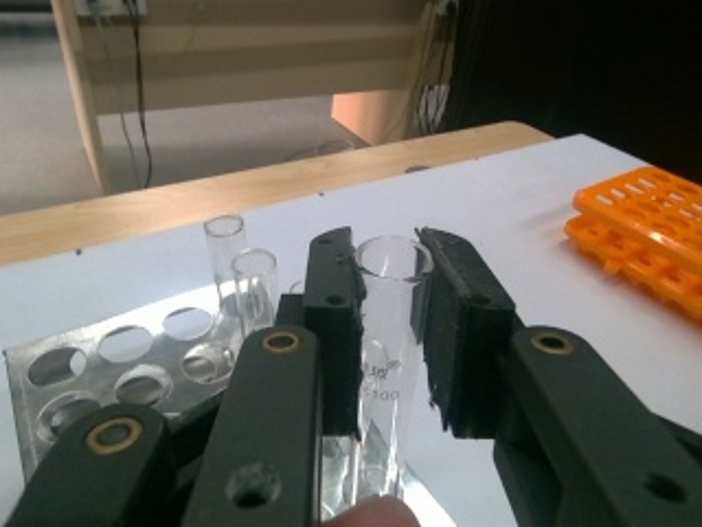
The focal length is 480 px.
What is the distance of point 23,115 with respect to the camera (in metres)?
2.09

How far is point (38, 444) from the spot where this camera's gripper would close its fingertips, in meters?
0.12

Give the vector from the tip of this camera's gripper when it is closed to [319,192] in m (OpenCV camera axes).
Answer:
(-0.038, -0.072, 0.356)

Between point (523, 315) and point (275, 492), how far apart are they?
1.004 feet

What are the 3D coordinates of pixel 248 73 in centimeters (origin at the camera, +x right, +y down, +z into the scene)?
(-32.9, -60.9, 151.6)

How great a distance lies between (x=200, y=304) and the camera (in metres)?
0.20

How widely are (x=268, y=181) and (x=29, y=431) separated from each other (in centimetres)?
35.8

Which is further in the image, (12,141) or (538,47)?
(12,141)

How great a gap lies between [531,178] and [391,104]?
153.6cm

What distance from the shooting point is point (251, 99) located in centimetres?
157.9

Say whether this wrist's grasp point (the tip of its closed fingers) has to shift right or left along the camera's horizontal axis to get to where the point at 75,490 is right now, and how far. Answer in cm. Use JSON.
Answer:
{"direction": "left", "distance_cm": 3.6}

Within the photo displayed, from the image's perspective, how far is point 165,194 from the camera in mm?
434

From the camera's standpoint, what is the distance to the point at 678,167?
1.08m

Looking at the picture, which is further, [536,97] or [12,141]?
[12,141]

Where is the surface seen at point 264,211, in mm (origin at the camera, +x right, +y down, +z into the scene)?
(-72, -43, 393)

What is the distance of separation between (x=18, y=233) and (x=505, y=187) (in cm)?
43.4

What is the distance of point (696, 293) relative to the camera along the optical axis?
33.4 cm

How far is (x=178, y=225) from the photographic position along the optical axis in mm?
398

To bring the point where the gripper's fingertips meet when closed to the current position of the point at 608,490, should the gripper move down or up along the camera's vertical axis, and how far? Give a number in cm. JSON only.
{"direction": "down", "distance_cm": 2.1}

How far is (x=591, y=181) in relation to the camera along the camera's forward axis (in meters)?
0.51

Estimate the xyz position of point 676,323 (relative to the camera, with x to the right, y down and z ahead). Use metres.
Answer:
(0.229, 0.042, 0.339)

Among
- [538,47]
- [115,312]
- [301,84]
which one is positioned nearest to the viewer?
[115,312]

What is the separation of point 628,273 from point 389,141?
1.71 metres

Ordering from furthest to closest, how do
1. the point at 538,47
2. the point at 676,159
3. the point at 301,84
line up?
the point at 301,84 > the point at 538,47 > the point at 676,159

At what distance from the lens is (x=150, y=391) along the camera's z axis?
160mm

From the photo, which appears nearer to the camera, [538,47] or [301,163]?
[301,163]

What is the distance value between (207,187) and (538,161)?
360 millimetres
